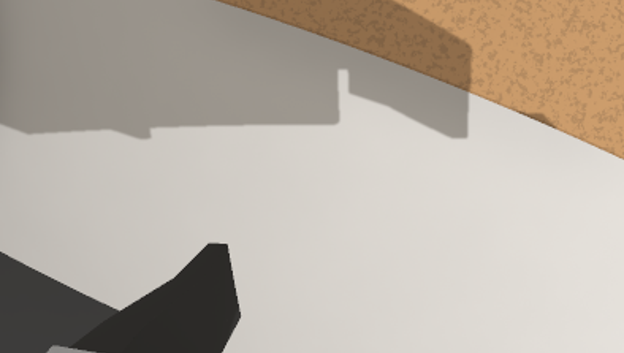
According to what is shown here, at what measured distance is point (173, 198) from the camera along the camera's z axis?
0.236 m

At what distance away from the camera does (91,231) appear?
254mm

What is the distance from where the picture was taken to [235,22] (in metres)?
0.202

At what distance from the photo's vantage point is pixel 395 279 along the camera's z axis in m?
0.226

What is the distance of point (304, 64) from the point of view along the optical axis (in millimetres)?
202

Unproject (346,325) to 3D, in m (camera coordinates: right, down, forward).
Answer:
(0.014, 0.066, 0.240)

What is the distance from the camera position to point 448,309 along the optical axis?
22.6 cm

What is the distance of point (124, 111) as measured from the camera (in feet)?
0.743

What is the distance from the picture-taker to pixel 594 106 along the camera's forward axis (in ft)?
0.399

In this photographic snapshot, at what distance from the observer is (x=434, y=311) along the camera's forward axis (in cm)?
22.8
